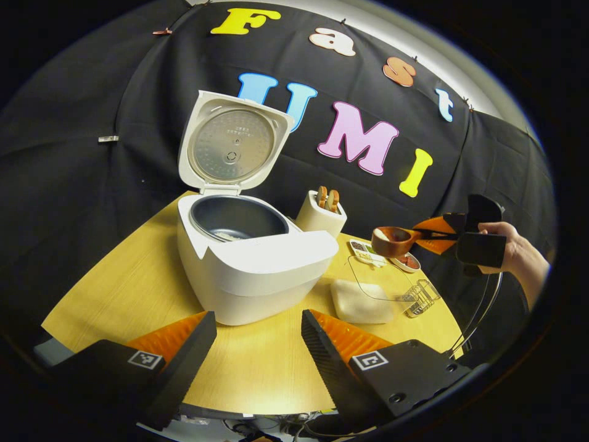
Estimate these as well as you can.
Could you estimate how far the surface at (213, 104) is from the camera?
About 291 millimeters.

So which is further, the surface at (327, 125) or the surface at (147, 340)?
The surface at (327, 125).

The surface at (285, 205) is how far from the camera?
About 848 millimeters.

